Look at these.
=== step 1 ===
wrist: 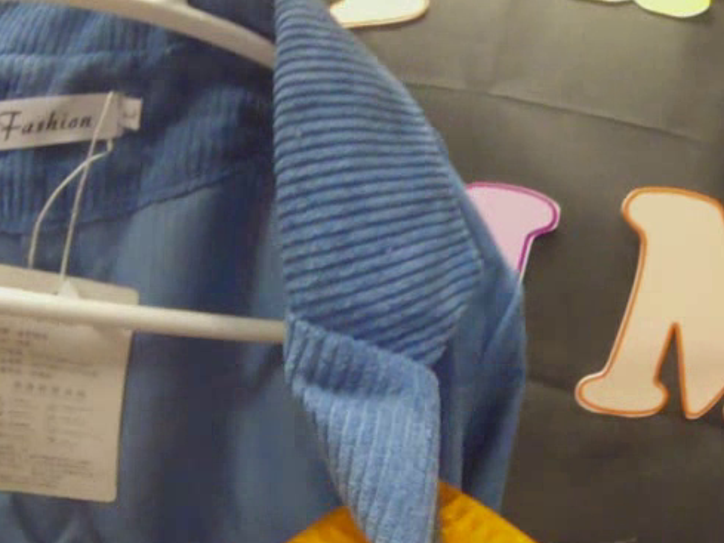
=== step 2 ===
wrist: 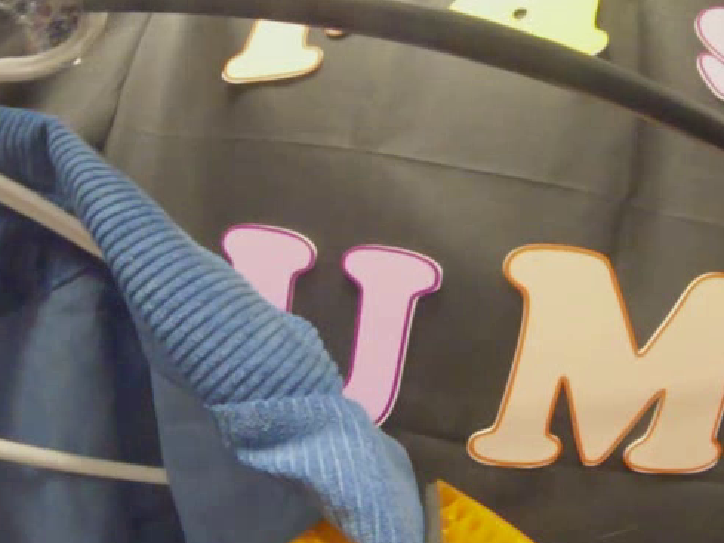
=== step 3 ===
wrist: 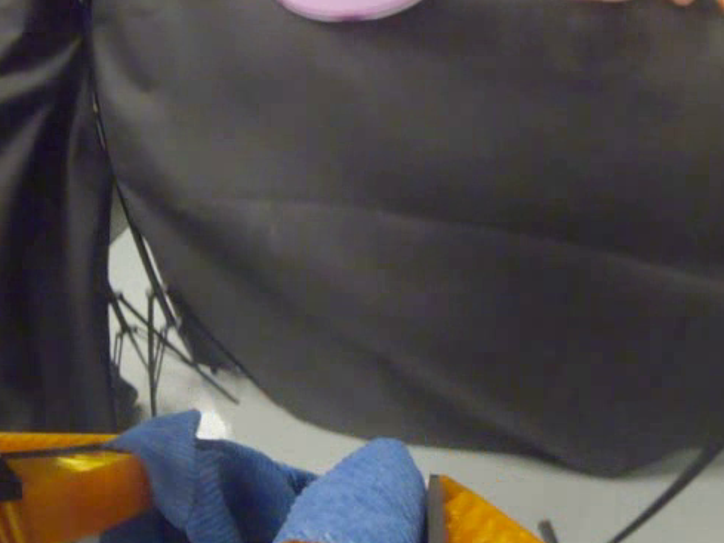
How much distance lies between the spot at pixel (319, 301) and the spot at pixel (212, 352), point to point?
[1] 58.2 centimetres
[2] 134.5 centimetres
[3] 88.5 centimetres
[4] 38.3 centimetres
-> 4
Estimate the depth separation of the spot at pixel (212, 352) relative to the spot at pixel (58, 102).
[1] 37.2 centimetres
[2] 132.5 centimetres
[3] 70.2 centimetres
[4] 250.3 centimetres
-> 1
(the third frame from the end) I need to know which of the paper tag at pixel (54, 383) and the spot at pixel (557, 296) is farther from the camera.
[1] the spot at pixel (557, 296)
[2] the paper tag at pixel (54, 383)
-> 1
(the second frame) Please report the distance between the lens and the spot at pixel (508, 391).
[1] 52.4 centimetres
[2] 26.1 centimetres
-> 1
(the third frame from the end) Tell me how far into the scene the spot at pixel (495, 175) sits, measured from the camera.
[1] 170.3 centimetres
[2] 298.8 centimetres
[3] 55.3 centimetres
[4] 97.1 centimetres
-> 3
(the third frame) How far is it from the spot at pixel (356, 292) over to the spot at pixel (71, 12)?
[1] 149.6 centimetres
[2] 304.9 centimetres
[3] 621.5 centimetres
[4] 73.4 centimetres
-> 4
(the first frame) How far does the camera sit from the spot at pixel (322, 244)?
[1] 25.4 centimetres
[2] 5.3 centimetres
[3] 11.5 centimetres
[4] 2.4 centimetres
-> 3
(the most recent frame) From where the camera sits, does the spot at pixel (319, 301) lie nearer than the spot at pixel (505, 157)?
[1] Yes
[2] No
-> 2
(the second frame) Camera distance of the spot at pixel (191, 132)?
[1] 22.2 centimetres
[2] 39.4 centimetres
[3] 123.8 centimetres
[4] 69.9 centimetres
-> 4
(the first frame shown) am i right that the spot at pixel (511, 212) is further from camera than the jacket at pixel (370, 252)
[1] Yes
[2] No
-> 1
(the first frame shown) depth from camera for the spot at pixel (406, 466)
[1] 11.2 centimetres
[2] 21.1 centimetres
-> 1
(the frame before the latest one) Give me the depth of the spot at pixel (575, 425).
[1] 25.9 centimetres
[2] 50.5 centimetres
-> 2
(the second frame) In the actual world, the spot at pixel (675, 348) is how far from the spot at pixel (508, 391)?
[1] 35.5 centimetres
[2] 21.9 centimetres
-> 2
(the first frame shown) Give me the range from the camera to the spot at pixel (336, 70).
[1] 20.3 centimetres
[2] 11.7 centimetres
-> 2
